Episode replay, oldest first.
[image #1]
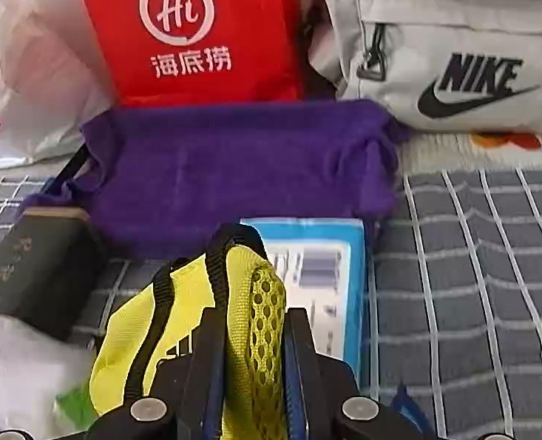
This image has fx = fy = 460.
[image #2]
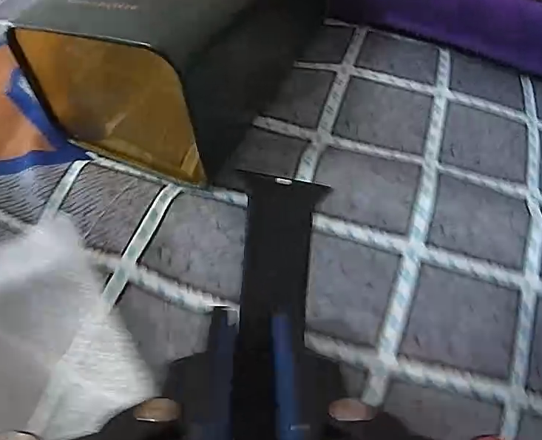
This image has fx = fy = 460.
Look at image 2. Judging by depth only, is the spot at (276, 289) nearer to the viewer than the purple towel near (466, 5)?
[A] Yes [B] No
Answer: A
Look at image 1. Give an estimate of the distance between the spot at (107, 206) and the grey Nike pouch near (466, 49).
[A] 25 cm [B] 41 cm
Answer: B
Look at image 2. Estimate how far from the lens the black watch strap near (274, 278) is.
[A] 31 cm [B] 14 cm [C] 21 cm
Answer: B
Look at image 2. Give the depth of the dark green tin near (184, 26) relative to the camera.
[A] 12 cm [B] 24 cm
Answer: A
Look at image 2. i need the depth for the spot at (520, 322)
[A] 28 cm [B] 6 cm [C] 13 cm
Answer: C
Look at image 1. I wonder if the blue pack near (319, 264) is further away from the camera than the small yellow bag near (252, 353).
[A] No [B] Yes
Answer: B
